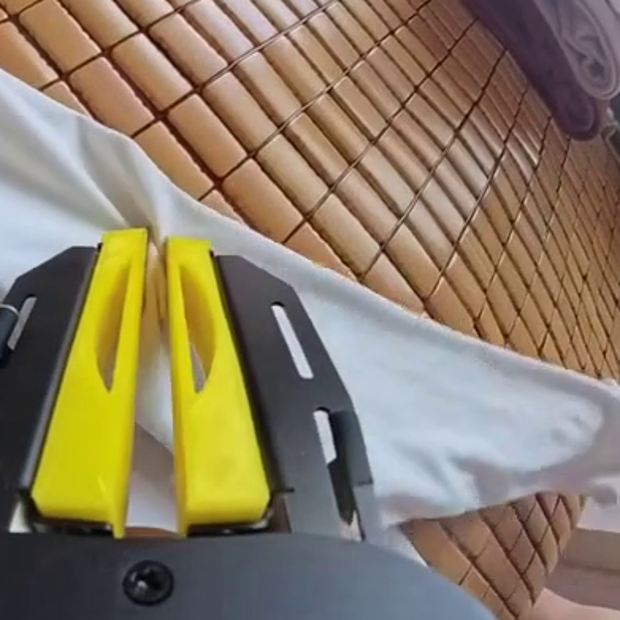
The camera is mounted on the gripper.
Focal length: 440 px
the spot at 194,37 depth value (cm) = 25.0
camera-nearest of the spot at 295,121 and the spot at 416,32 = spot at 295,121
distance from camera to the spot at 227,137 (cm) = 25.8
the spot at 416,32–the spot at 194,37 distance (cm) = 25.8
depth to the spot at 314,194 (cm) = 29.1
spatial distance the spot at 314,194 to the spot at 295,121 (cm) = 5.4
lens-to-spot at 378,284 distance (cm) = 31.2
